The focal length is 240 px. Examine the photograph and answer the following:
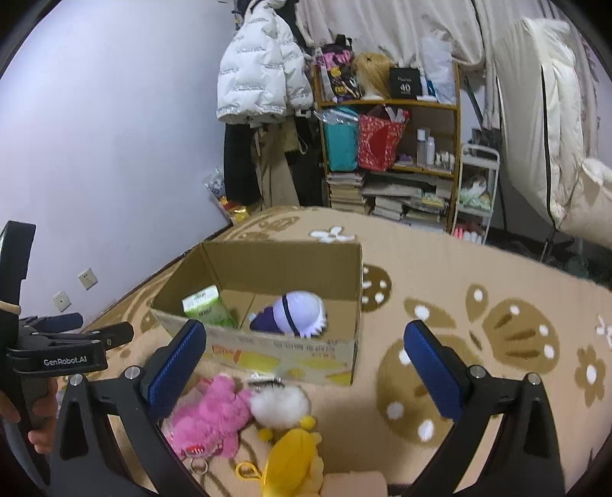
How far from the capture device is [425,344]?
8.2 centimetres

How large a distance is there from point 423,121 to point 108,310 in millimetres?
1950

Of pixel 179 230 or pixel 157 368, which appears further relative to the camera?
pixel 179 230

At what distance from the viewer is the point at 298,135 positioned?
46.81 inches

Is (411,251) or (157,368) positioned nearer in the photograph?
(157,368)

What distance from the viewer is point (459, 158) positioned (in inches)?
32.21

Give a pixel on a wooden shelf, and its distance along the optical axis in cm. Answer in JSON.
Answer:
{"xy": [420, 170], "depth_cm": 96.1}

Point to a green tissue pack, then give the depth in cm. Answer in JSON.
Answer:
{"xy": [206, 307], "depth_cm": 28.1}

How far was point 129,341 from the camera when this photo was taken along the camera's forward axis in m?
0.156

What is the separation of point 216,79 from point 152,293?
1303 millimetres

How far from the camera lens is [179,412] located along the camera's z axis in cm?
19.1

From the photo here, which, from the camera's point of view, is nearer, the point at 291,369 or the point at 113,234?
the point at 291,369

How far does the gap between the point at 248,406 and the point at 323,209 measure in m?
0.563

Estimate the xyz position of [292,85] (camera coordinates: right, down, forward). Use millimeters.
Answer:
(-57, -753, 858)

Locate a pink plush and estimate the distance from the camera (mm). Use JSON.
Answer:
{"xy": [210, 414], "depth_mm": 188}

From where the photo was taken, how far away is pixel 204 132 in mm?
1133

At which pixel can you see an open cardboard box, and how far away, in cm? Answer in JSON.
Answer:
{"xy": [283, 355], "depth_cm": 21.9}

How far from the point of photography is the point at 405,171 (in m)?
1.035

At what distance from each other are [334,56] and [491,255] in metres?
1.045

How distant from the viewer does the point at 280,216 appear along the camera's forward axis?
679 mm

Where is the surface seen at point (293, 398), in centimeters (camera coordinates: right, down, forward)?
(-1.3, 15.2, 21.5)

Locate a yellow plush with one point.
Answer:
(295, 458)

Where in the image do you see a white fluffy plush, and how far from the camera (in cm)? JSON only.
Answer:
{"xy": [281, 405], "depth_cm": 20.7}
